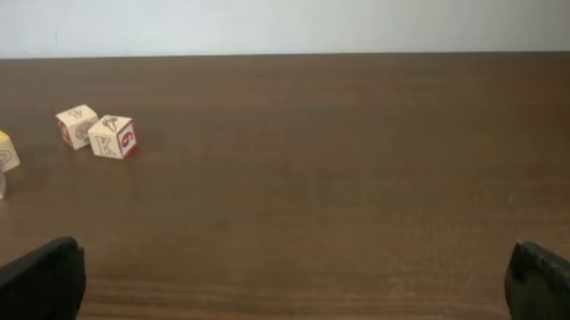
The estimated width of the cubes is 42 mm.
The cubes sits 407 mm from the camera.
